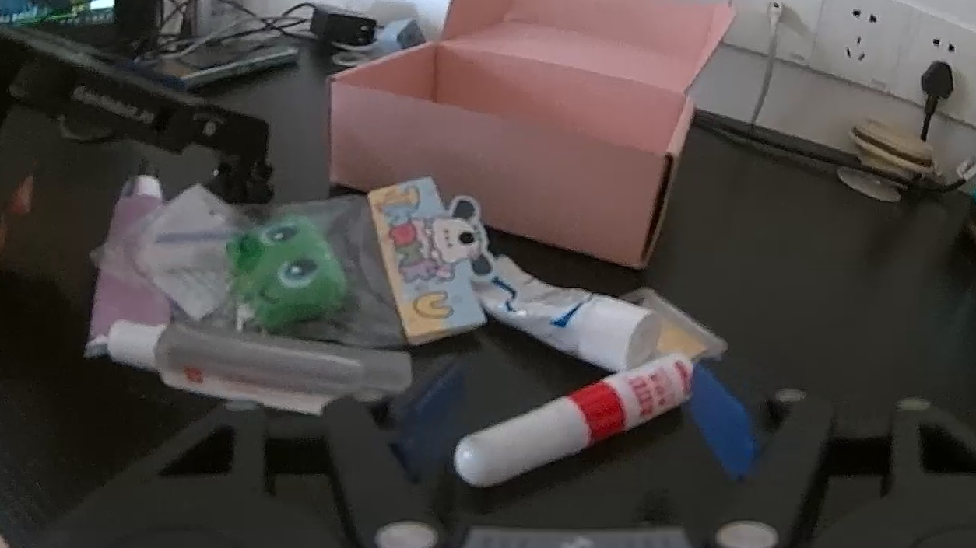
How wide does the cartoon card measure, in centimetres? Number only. 4.2
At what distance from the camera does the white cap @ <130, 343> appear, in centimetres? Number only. 15.0
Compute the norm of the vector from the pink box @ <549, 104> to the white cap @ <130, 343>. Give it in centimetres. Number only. 27.1
